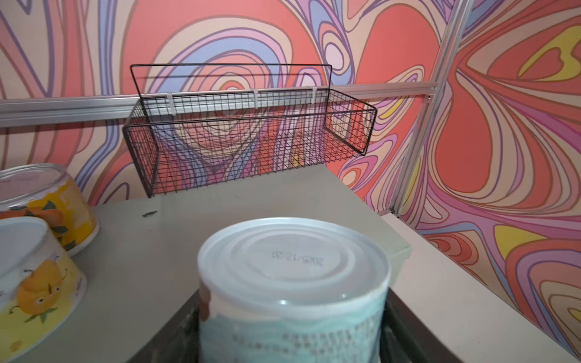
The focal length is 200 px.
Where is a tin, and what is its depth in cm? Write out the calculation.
Pixel: (292, 283)
Opposite edges: (202, 290), (387, 290)
Size in pixels = 387 - 202 = 185 px
Physical size: about 6.0 cm
Distance = focal length * physical size / size in pixels = 200 * 6.0 / 185 = 6.5 cm
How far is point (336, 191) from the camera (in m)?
0.31
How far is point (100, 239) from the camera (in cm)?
22.7
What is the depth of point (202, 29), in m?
0.36
